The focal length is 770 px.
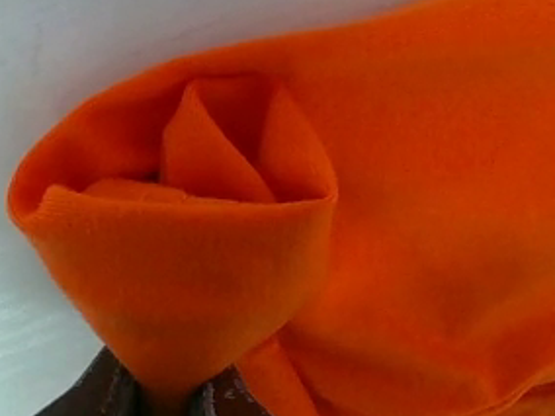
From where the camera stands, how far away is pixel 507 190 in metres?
0.150

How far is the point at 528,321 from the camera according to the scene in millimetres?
173

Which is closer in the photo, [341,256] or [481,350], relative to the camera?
[341,256]

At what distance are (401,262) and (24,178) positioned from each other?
7.6cm

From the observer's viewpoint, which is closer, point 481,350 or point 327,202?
point 327,202

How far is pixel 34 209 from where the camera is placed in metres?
0.115

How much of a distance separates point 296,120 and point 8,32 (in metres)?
0.046

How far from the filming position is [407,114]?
0.134 metres

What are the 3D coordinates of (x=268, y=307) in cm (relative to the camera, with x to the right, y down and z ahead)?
(-0.2, 1.7, 12.7)

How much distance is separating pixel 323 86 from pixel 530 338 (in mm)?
85

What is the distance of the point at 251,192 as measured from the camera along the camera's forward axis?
0.124m

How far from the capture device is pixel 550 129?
14.6 cm

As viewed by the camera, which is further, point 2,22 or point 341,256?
point 341,256

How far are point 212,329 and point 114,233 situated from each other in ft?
0.075

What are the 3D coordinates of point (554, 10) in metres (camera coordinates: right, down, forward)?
(0.045, -0.032, 0.131)

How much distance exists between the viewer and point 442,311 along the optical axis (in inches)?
6.44

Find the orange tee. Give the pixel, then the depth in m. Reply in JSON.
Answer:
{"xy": [520, 151], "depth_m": 0.146}

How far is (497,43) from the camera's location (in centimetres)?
13.2
